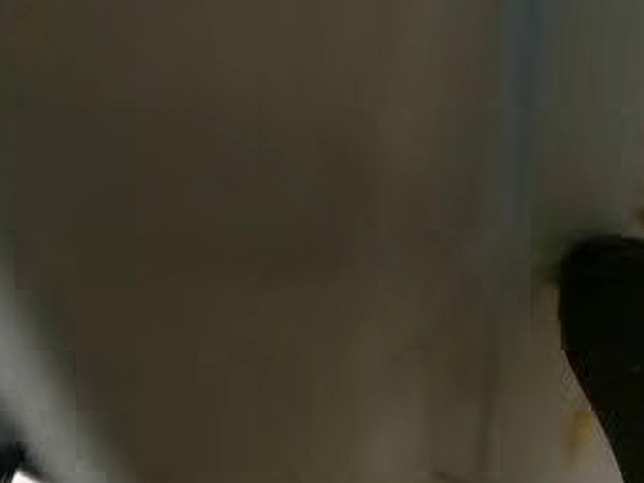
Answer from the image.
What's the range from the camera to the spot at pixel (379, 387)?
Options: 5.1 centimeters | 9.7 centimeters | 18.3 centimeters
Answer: 9.7 centimeters
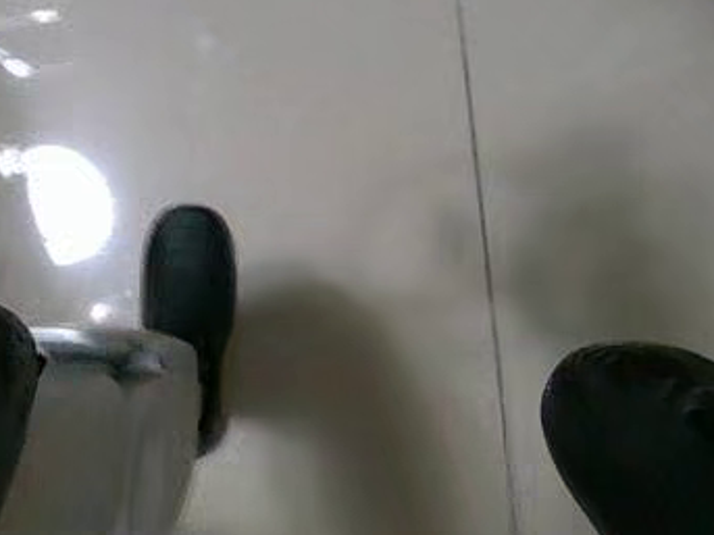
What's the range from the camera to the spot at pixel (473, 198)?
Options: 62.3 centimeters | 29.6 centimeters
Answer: 62.3 centimeters
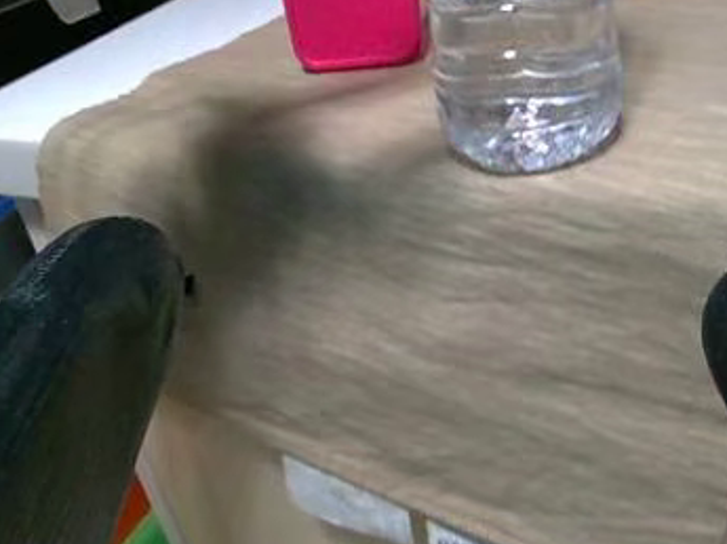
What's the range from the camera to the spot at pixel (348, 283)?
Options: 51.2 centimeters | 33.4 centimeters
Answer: 33.4 centimeters
